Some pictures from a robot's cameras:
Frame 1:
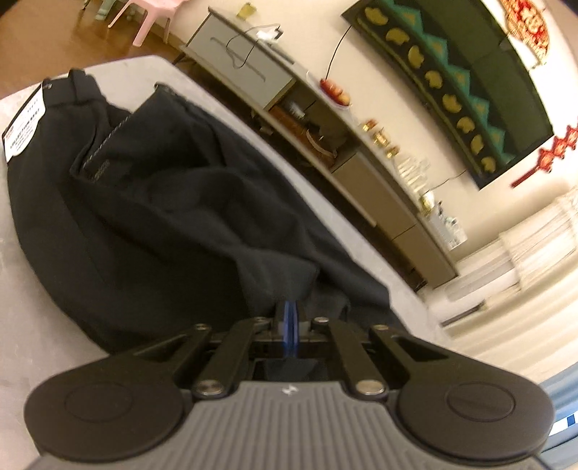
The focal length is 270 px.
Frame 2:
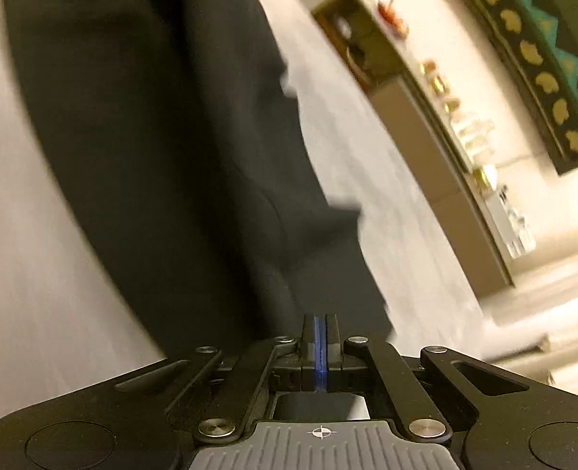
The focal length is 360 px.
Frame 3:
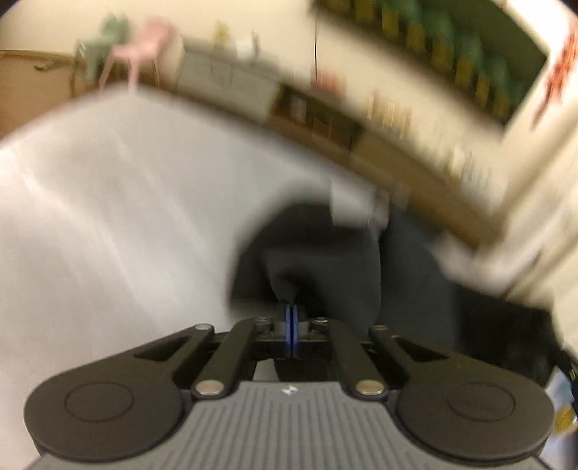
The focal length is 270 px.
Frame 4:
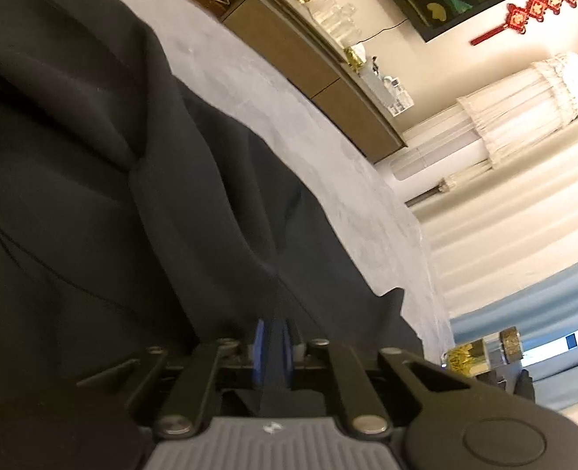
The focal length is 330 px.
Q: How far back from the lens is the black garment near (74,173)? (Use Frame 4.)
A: 0.14 m.
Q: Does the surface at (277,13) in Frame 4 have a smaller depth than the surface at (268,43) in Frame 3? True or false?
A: True.
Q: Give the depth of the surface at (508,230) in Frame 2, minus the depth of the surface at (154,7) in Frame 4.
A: 1.38 m.
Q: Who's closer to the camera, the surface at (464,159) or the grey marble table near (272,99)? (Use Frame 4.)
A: The grey marble table near (272,99).
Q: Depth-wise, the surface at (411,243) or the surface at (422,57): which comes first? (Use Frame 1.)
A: The surface at (422,57).
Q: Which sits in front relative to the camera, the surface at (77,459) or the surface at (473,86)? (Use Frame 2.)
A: The surface at (77,459).
